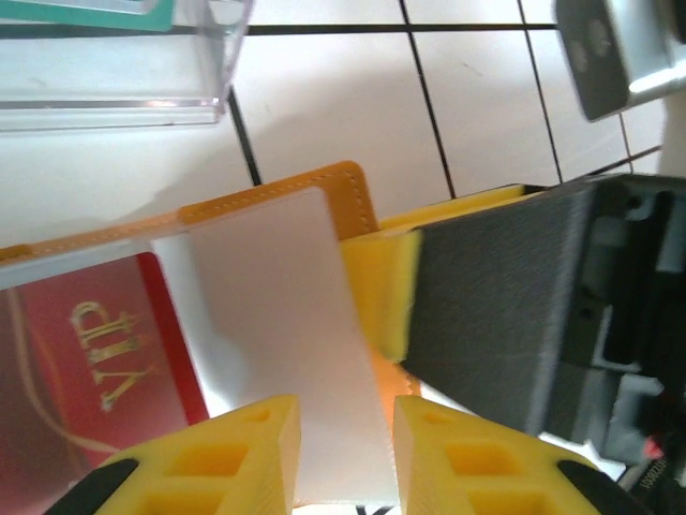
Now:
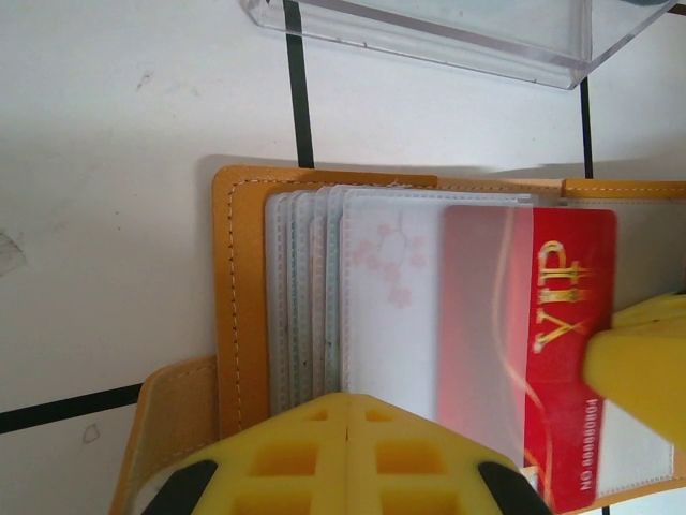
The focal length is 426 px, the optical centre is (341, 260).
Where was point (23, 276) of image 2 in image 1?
out of view
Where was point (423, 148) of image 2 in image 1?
[48, 214]
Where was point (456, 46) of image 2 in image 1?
[63, 113]
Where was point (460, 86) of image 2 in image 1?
[80, 148]
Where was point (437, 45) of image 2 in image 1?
[39, 117]
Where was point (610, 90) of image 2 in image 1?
[267, 113]
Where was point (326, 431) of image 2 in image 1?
on the gripper
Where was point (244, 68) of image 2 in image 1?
out of view
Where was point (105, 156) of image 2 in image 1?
out of view
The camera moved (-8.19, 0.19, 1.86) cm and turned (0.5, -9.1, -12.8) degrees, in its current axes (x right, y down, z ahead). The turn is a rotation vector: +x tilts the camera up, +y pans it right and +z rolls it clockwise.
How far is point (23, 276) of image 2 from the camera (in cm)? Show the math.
Match in image 1: out of view, so can't triangulate
Depth ≈ 8.0 cm
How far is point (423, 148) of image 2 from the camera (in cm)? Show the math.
Match in image 1: (48, 214)
Lens distortion: small
With the camera's turn undone = (48, 214) rotated by (-0.5, 9.1, 12.8) degrees = (153, 170)
Shift in x = 153 - 423 = -270 px
Pixels from centre = 153 - 341 = -188 px
Depth = (focal length * move right - pixels from centre * move ahead) / shift = (426 * (-8.19) - (-188) * 1.86) / (-270) = (-3488.94 - (-349.68)) / (-270) = -3139.26 / (-270) = 11.6 cm
